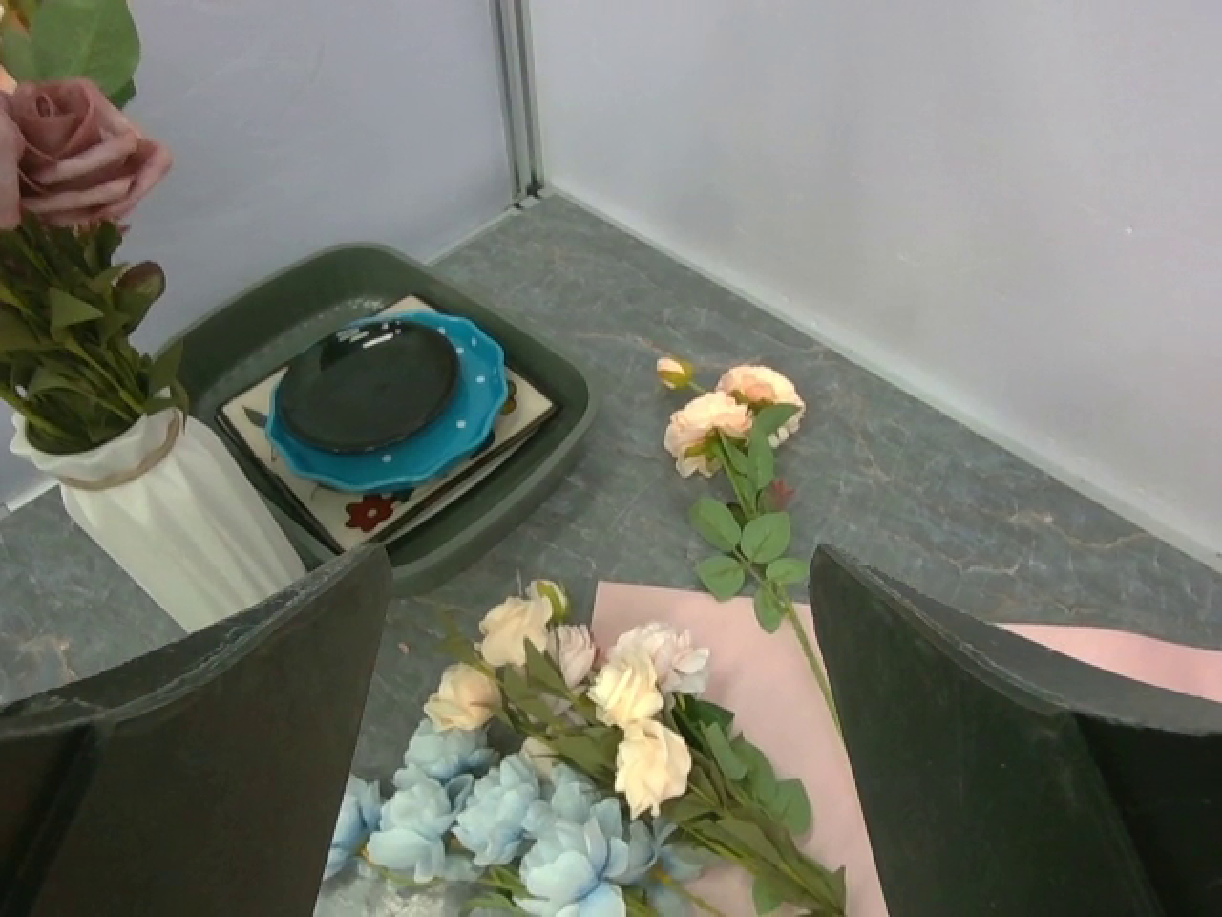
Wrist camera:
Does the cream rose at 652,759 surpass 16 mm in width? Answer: Yes
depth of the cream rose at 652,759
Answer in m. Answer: Approx. 0.397 m
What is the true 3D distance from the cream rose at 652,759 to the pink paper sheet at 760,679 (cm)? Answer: Approx. 14.3 cm
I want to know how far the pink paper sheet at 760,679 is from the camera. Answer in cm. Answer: Approx. 51.4 cm
